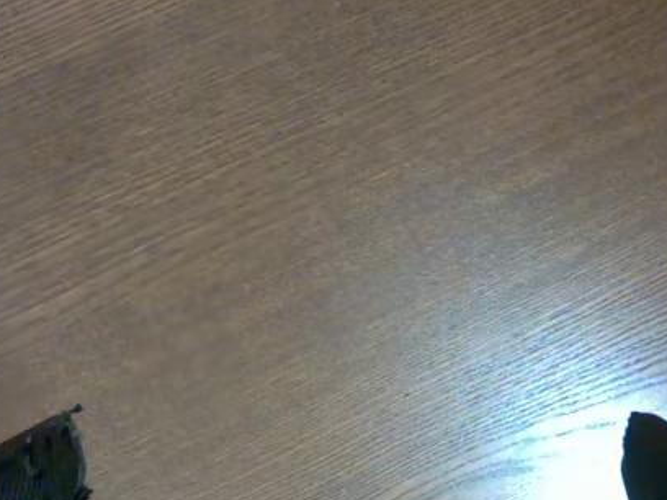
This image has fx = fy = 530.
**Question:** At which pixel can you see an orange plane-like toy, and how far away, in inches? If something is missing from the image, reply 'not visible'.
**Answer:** not visible

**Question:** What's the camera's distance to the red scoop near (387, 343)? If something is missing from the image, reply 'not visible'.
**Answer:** not visible

**Question:** What distance is the counter near (344, 205) from the camera at? If something is missing from the image, reply 'not visible'.
**Answer:** Roughly 9.9 inches.

